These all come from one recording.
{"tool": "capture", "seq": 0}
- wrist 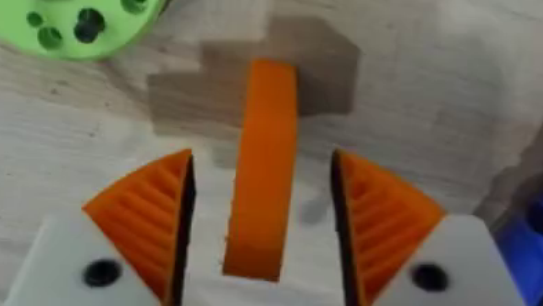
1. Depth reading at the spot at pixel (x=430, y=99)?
About 8.9 inches from the camera.
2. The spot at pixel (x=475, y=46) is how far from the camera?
8.3 inches or so.
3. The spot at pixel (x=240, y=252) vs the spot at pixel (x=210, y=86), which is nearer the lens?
Going with the spot at pixel (x=240, y=252).
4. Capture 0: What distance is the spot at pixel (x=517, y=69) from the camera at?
Its depth is about 8.6 inches.
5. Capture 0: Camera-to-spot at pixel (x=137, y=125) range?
9.4 inches from the camera.
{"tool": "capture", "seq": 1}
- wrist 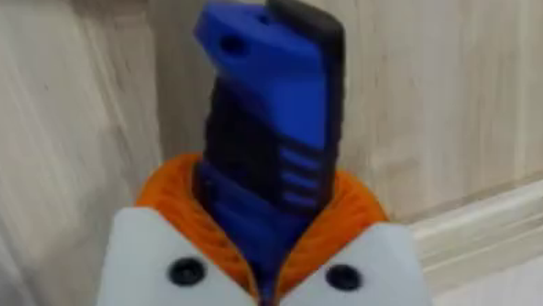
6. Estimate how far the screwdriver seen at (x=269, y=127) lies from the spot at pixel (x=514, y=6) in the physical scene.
Somewhere around 12.7 inches.
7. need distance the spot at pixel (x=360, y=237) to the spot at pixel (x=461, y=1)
About 11.4 inches.
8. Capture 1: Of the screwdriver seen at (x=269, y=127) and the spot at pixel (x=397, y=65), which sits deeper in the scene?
The spot at pixel (x=397, y=65) is deeper.
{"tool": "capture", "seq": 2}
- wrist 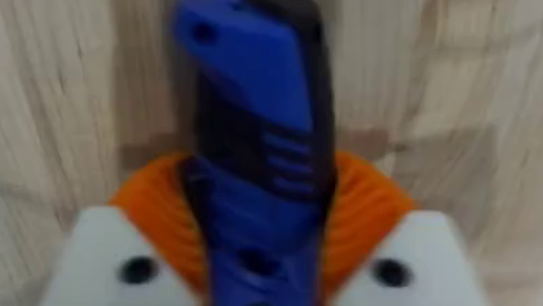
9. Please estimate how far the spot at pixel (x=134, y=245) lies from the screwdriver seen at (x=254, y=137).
~2.0 inches
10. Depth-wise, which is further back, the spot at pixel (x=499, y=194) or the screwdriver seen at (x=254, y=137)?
The more distant is the spot at pixel (x=499, y=194).
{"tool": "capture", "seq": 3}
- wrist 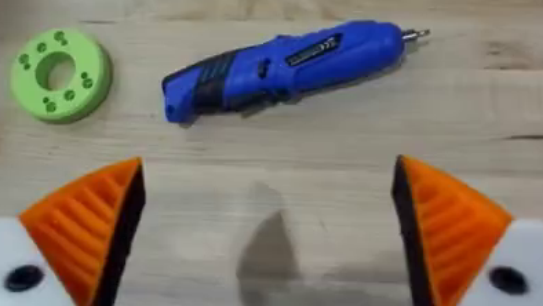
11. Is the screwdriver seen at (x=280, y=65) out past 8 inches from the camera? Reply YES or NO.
YES
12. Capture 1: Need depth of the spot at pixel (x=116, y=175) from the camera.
Depth: 13.5 inches.
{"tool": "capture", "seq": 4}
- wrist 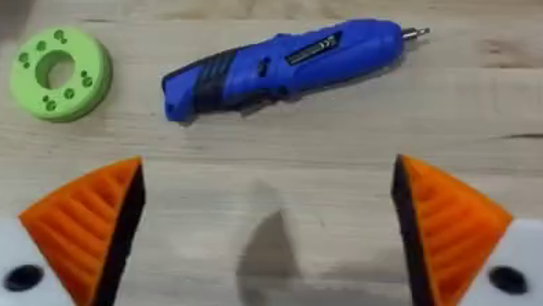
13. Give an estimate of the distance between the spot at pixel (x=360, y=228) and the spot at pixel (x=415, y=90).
roughly 4.9 inches
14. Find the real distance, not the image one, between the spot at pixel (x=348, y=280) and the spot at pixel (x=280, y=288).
Best guess: 2.1 inches.
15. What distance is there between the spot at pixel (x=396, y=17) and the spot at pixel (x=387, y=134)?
Looks like 4.2 inches.
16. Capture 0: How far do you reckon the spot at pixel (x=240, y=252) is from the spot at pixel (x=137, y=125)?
It comes to 4.1 inches.
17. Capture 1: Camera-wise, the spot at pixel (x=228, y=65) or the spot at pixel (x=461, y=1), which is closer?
Pretty sure it's the spot at pixel (x=228, y=65).
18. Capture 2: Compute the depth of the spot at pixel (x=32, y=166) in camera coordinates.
The camera is 7.4 inches from the spot at pixel (x=32, y=166).
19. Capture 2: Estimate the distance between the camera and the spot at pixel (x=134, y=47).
Around 6.6 inches.
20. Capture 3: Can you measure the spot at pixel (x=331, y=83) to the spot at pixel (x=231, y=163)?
I'd say 4.2 inches.
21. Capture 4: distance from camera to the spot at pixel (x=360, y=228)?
I'd say 16.1 inches.
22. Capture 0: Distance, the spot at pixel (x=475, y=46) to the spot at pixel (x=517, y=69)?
Around 0.9 inches, point to point.
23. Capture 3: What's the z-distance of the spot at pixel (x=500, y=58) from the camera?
It's 16.9 inches away.
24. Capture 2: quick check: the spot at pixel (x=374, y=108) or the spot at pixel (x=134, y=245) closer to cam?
Should be the spot at pixel (x=134, y=245).
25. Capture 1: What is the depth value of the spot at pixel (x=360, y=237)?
Depth: 6.2 inches.
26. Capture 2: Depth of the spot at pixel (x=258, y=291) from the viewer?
7.2 inches from the camera.
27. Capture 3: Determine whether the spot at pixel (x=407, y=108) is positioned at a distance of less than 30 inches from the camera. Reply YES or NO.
YES
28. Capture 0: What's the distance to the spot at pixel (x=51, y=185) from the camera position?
The spot at pixel (x=51, y=185) sits about 10.3 inches away.
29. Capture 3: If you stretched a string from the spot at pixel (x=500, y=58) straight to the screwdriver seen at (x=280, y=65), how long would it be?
Roughly 7.4 inches in a straight line.
